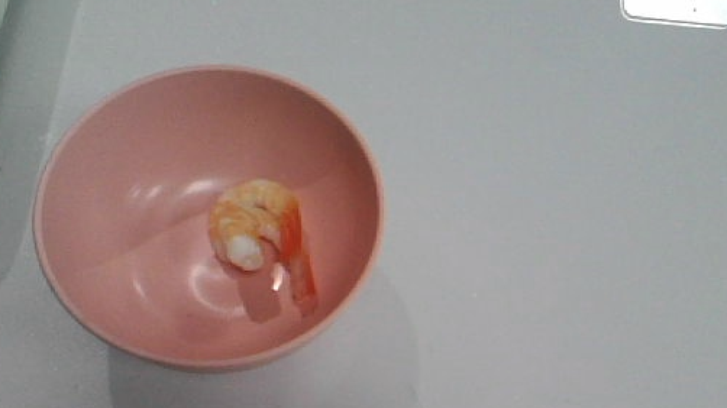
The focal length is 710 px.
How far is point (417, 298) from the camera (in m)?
0.33
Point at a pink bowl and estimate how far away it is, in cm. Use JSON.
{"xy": [131, 185], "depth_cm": 31.4}
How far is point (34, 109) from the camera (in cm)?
36.1
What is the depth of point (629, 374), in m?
0.32
